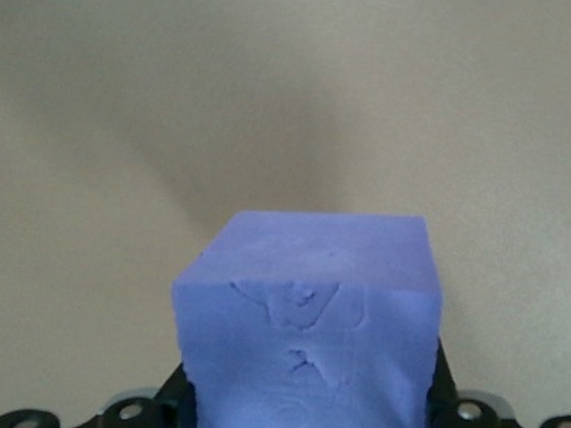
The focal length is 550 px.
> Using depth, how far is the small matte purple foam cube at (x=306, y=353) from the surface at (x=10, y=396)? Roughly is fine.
I get 24 centimetres.
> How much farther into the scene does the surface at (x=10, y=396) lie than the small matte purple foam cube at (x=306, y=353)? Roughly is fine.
18 centimetres behind.
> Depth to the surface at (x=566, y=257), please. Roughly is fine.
I'd say 24 centimetres.
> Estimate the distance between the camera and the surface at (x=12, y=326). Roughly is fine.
The surface at (x=12, y=326) sits about 29 centimetres away.
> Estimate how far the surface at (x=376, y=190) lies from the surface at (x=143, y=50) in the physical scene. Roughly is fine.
About 12 centimetres, straight-line.
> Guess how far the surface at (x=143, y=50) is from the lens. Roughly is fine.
The camera is 25 centimetres from the surface at (x=143, y=50).
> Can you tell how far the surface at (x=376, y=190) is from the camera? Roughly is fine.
25 centimetres, roughly.
